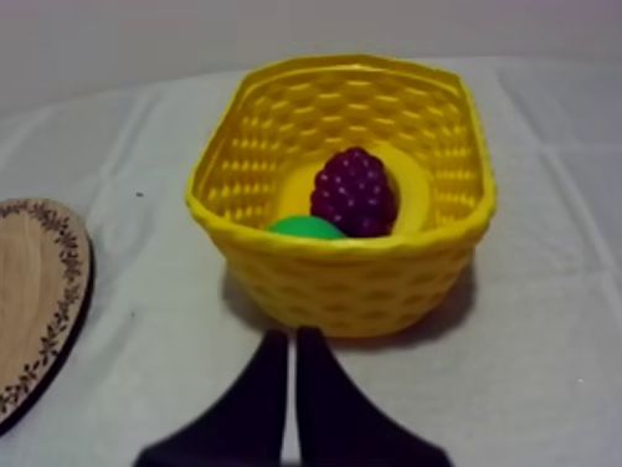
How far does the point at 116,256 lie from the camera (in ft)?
1.26

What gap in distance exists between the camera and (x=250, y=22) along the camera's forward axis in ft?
1.89

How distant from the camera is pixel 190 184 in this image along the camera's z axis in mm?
269

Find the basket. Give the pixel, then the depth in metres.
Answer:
(342, 285), 0.253 metres

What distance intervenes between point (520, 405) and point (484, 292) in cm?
9.0

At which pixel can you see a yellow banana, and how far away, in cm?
(416, 188), 36.6 cm

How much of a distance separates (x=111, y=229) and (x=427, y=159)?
0.28 m

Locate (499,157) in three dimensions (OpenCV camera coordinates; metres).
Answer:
(0.182, -0.074, 0.436)

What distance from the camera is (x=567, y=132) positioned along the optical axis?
0.46 meters

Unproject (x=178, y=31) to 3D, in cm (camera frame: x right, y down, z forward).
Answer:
(-17.5, -26.6, 57.9)

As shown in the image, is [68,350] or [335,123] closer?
[68,350]

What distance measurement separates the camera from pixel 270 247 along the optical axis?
238 mm

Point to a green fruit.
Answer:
[306, 227]

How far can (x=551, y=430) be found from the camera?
0.25 meters

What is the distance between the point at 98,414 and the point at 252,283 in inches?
5.45

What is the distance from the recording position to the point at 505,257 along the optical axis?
347 millimetres

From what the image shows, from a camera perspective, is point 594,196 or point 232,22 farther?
point 232,22

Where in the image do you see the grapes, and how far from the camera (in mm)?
(354, 190), 339 mm

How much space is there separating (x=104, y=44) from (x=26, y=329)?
425 millimetres

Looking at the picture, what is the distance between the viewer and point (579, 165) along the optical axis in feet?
1.38

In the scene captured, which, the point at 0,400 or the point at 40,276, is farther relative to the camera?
the point at 40,276
